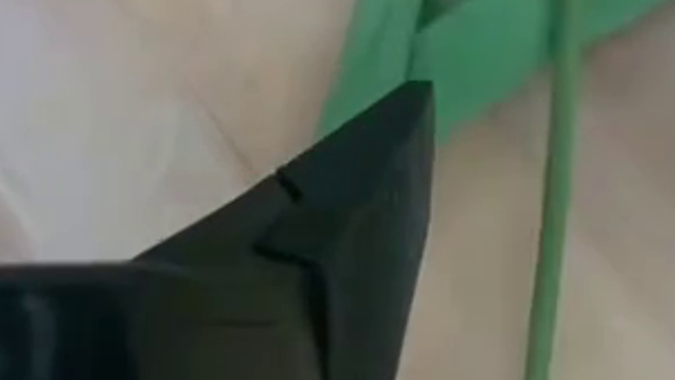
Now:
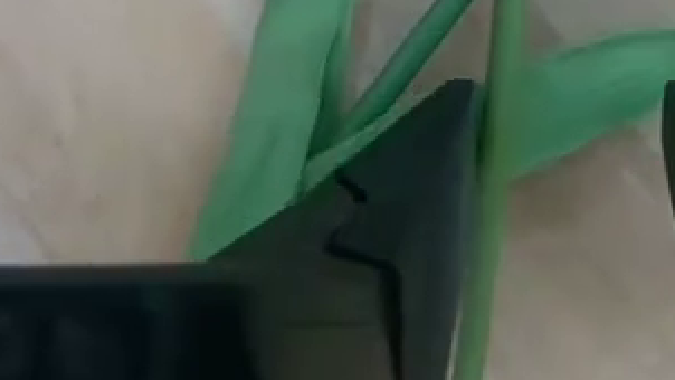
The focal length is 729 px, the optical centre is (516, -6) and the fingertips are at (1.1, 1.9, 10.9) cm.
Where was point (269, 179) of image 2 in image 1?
[379, 62]
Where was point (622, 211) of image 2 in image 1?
out of view
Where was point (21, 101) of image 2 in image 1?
[191, 2]
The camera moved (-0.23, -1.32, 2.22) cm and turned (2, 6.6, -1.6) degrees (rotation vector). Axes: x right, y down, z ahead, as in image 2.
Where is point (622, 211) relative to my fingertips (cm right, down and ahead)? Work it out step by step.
In image 1: out of view, so can't triangulate
Depth ≈ 12.3 cm
Right of the camera = (x − centre x) × depth / focal length = (622 − 516) × 12.3 / 729 = 1.8 cm
Down from the camera = (y − centre y) × depth / focal length = (211 − (-6)) × 12.3 / 729 = 3.7 cm
From the fingertips = (right, down, depth) − fingertips = (1.8, 3.7, 12.3) − (1.1, 1.9, 10.9) = (0.7, 1.8, 1.4) cm
Between the fingers? no
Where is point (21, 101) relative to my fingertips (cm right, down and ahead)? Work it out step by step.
In image 1: (191, 2)
Lens distortion: small
Corrected for the turn = (191, 2) rotated by (-2, -6.6, 1.6) degrees = (84, 18)
Disparity in y = 18 − 101 = -83 px
Pixels from centre = 18 − (-6) = 24 px
Depth = (focal length × move down − pixels from centre × move ahead) / disparity = (729 × (-1.32) − 24 × 2.22) / (-83) = (-962.28 − 53.28) / (-83) = -1015.56 / (-83) = 12.2 cm
Right of the camera = (x − centre x) × depth / focal length = (21 − 516) × 12.2 / 729 = -8.3 cm
Down from the camera = (y − centre y) × depth / focal length = (101 − (-6)) × 12.2 / 729 = 1.8 cm
From the fingertips = (right, down, depth) − fingertips = (-8.3, 1.8, 12.2) − (1.1, 1.9, 10.9) = (-9.4, -0.1, 1.3) cm
Between the fingers? no
